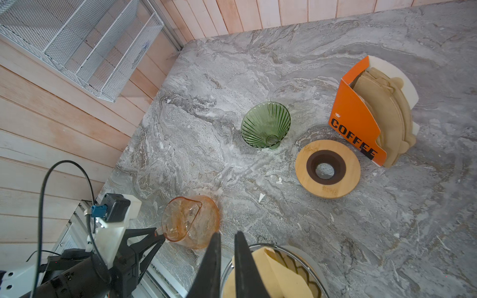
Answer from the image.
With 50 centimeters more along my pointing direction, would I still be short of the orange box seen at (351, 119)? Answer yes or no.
no
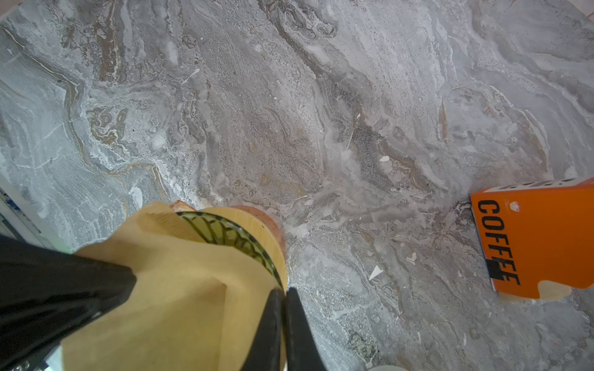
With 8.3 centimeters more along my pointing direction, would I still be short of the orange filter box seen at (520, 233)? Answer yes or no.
yes
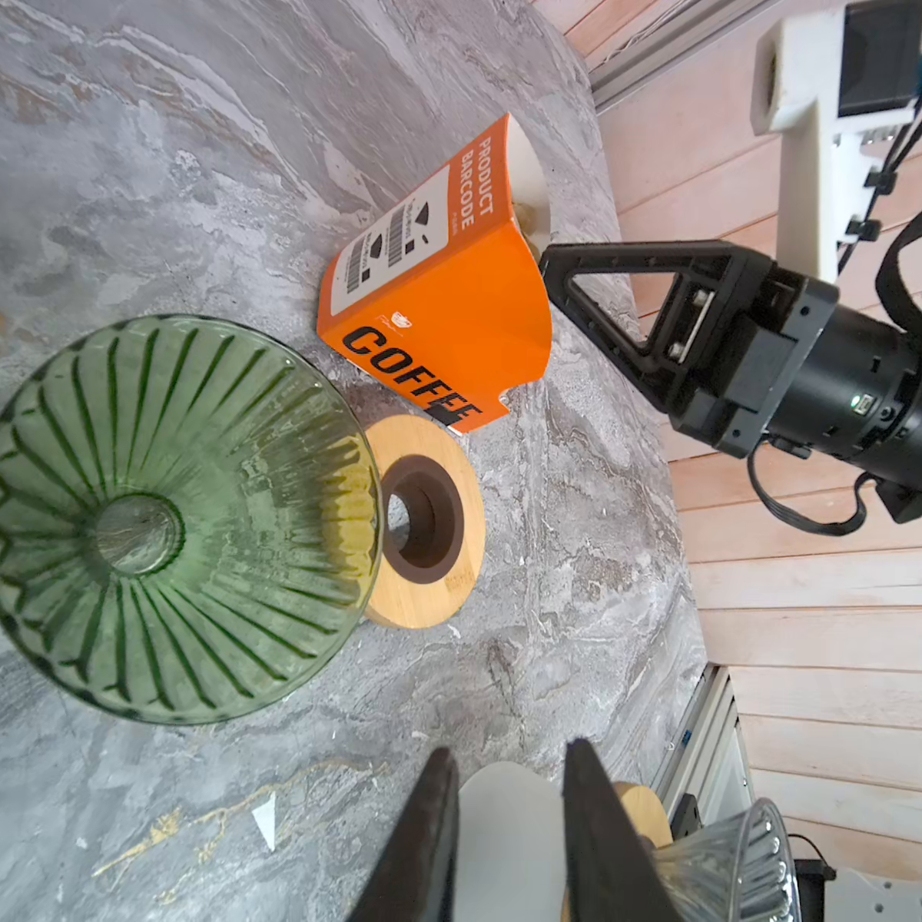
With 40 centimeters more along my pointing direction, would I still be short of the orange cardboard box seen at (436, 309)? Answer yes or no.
no
